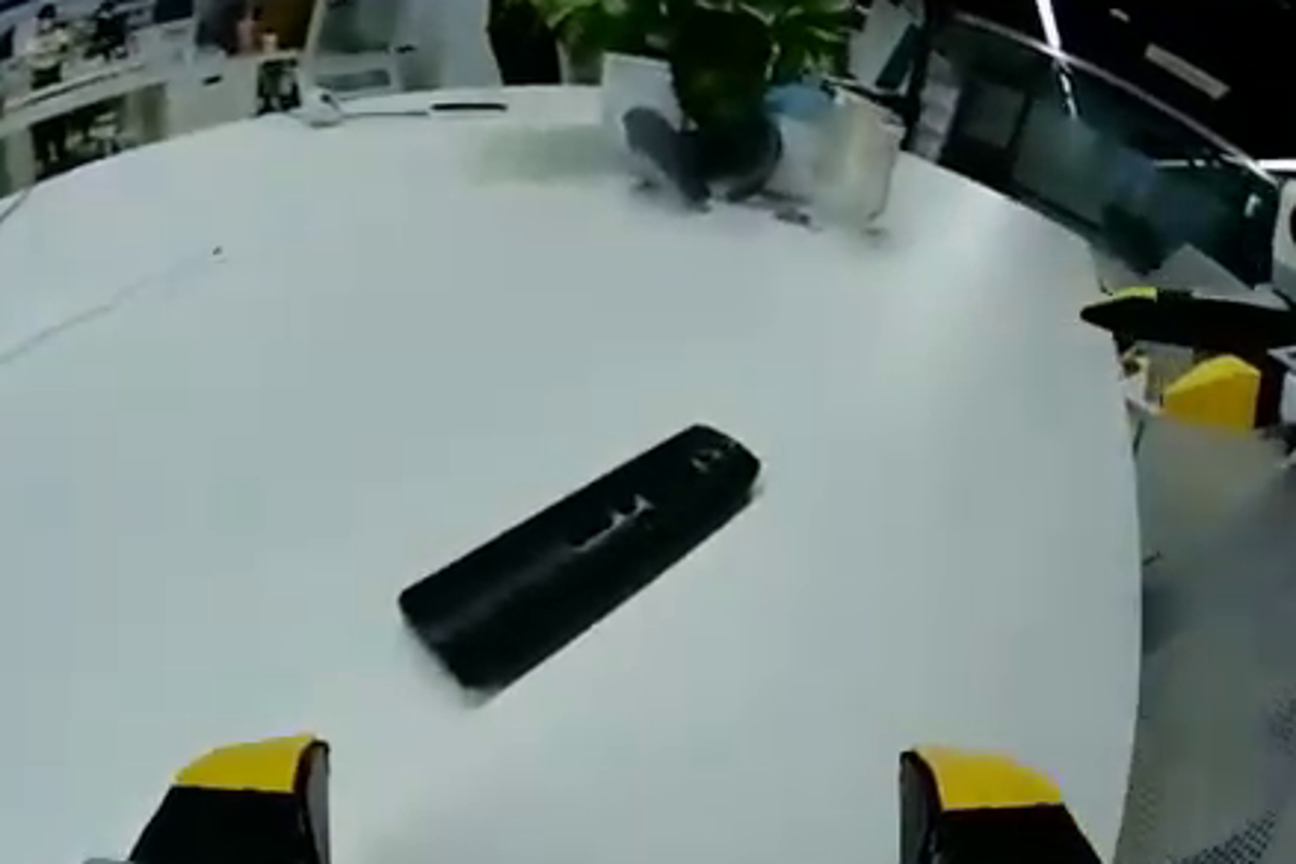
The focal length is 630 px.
Operator: Discarding the one that sits higher in the picture, which of the black remote control or the potted green plant is kept?
Robot: the black remote control
Operator: With scissors working down from the picture's top, which of the black remote control or the potted green plant do they reach first?
Robot: the potted green plant
